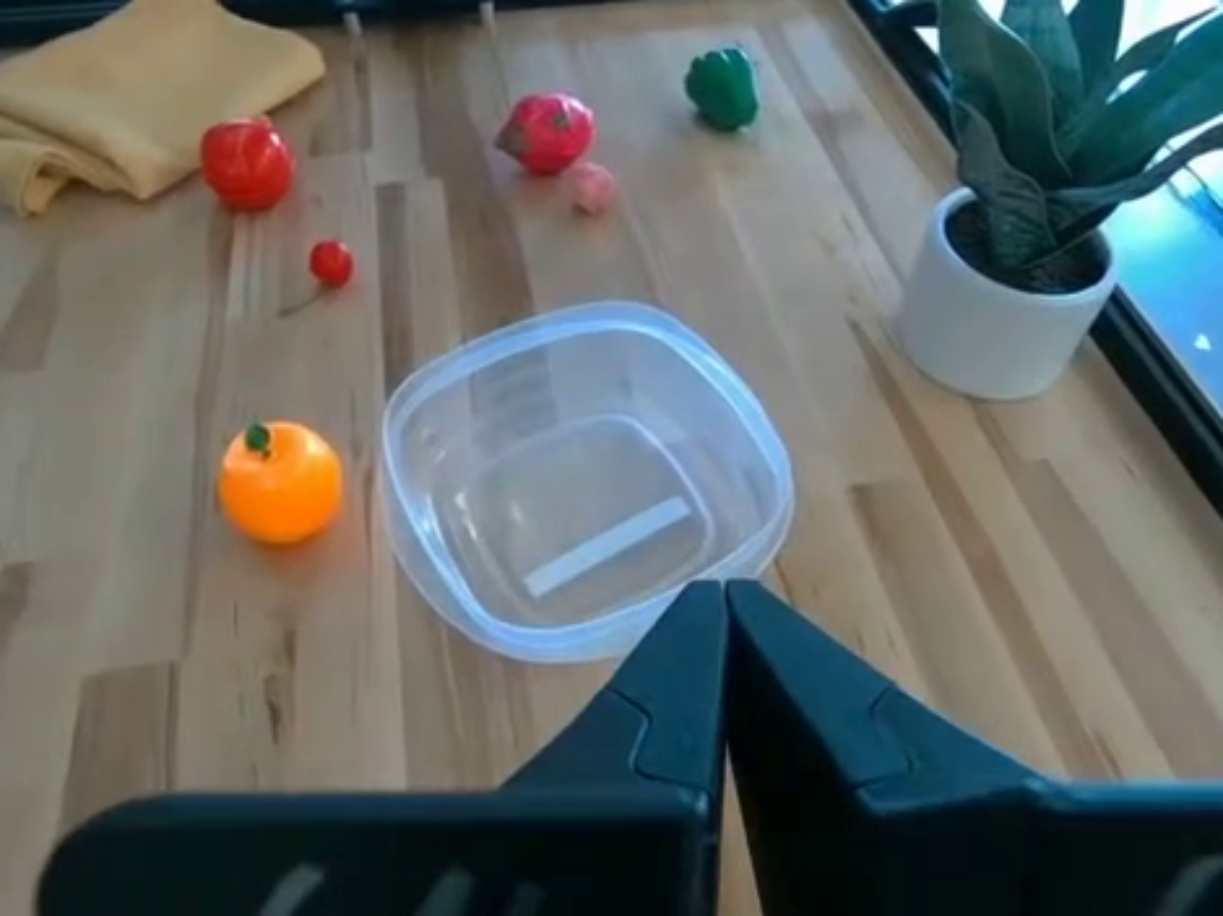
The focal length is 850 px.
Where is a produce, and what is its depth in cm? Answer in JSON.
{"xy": [279, 472], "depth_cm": 37.2}
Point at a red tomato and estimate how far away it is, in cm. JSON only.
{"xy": [245, 147], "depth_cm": 51.1}
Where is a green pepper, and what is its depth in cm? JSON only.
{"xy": [719, 74], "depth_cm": 58.4}
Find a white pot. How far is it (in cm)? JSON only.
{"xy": [990, 336], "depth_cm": 45.8}
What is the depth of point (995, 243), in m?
0.462
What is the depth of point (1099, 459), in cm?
45.0
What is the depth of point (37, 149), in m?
0.514
